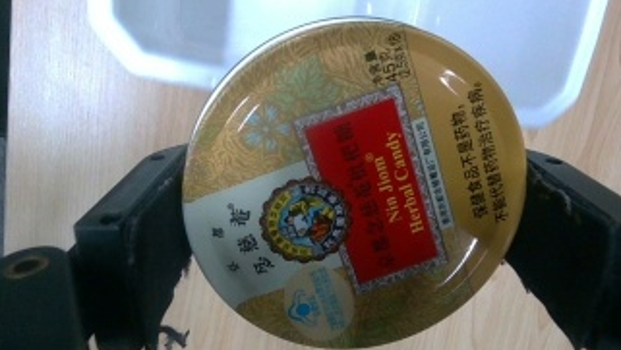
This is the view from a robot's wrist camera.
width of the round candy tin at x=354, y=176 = 6.6 centimetres
